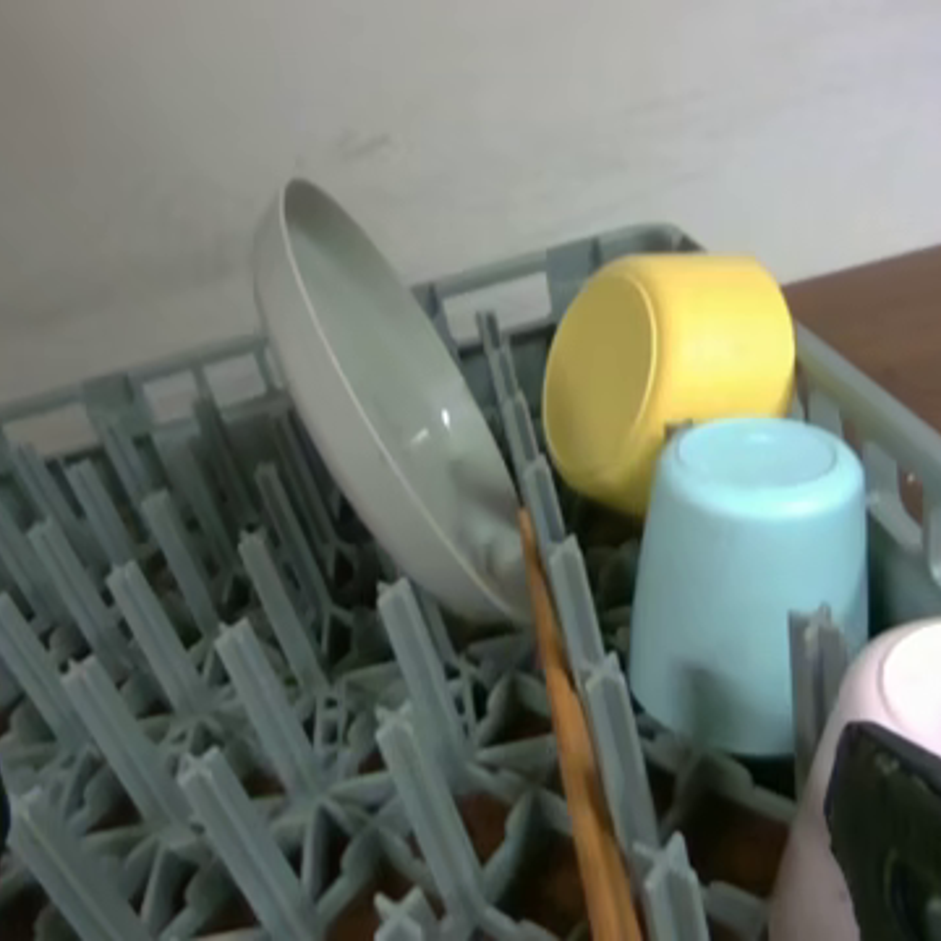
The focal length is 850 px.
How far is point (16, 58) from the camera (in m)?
0.524
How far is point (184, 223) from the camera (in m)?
0.575
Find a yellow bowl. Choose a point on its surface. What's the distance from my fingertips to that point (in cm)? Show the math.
Where the fingertips would meet: pixel (414, 772), depth ≈ 9.5 cm
Yellow bowl: pixel (673, 338), depth ≈ 30.5 cm
Forward = object depth − fingertip depth = 30.5 − 9.5 = 21.0 cm
Right of the fingertips ≈ 9.1 cm
Down from the fingertips ≈ -8.2 cm
Total distance = √(forward² + right² + down²) = √(21.0² + 9.1² + (-8.2)²) = 24.3 cm
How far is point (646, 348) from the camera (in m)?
0.314
